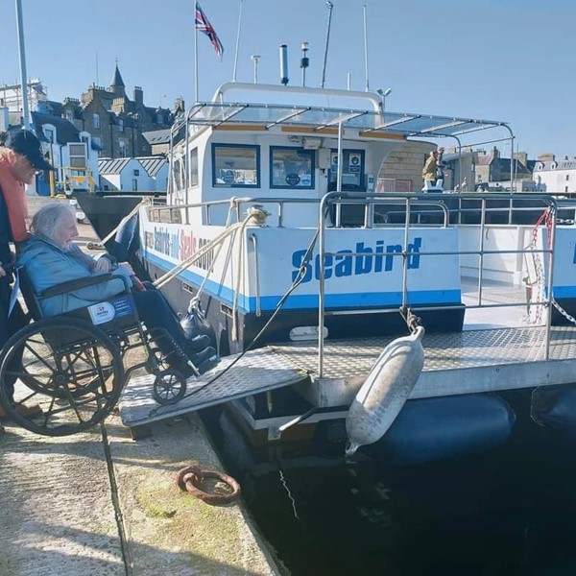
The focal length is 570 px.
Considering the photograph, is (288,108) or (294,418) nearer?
(294,418)

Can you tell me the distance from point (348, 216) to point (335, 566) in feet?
17.2

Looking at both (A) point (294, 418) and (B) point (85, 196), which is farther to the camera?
(B) point (85, 196)

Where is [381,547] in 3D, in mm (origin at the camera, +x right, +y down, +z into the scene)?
(622, 1727, 3807)

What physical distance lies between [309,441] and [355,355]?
0.91 metres

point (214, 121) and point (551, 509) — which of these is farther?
point (214, 121)

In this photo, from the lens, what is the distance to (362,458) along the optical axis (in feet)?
15.9

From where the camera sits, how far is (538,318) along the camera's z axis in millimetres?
5320

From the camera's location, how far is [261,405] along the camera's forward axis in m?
4.11

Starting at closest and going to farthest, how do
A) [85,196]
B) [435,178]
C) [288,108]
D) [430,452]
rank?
1. [430,452]
2. [288,108]
3. [435,178]
4. [85,196]

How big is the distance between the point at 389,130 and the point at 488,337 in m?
3.59

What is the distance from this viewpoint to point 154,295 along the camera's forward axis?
3.71 m

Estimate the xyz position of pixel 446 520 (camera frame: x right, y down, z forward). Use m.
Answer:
(1.15, 1.69, 4.14)

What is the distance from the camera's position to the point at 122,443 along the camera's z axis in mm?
3723

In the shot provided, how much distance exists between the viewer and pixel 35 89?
180 ft

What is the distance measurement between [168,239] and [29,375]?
157 inches

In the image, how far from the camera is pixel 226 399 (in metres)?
3.68

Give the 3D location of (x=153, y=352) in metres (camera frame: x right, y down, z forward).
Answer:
(-0.88, 0.42, 3.72)

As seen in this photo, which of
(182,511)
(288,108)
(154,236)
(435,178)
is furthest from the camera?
(435,178)

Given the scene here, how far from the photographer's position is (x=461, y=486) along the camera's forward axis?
181 inches

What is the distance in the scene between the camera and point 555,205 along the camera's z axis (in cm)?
409

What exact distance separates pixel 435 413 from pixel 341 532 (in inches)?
41.0

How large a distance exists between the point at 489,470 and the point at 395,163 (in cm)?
1183
